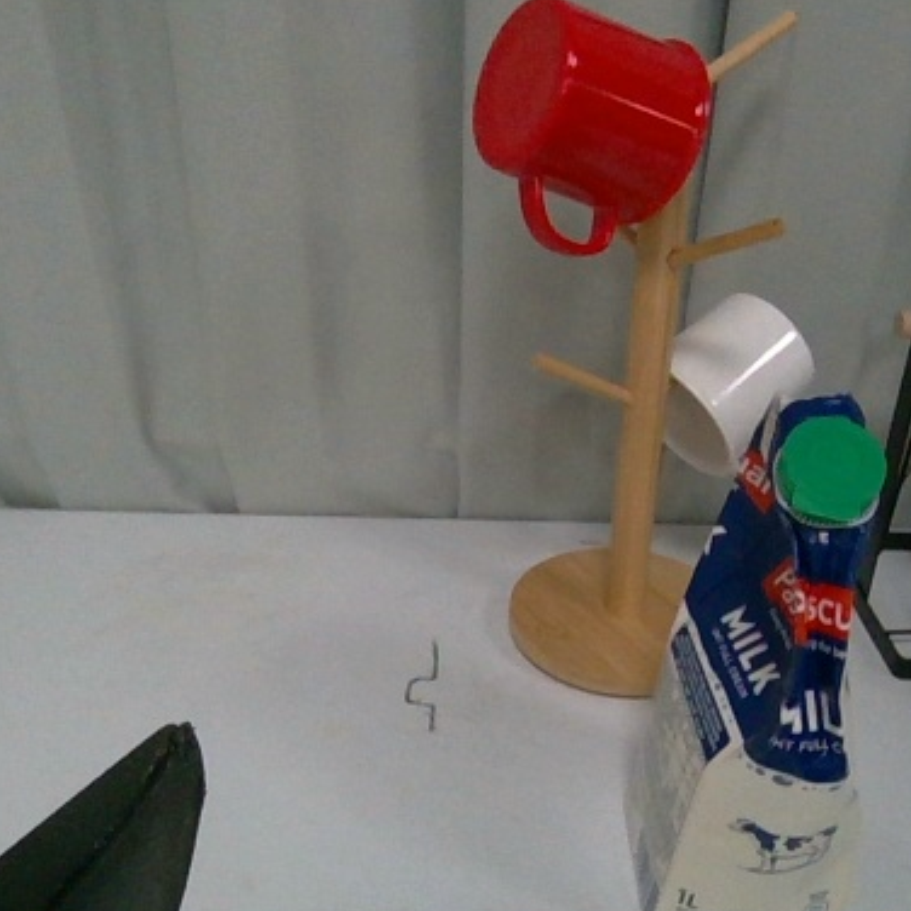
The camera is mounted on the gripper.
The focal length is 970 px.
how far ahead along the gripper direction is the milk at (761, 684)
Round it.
The milk at (761, 684) lies ahead of the gripper tips, along the gripper axis, by 18 centimeters.
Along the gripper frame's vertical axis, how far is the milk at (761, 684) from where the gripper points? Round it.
The TCP, moving up or down in the gripper's own frame to center on the milk at (761, 684), needs to go 14 centimeters down.
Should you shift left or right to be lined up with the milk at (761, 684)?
With respect to the fingers, the milk at (761, 684) is located on the right.
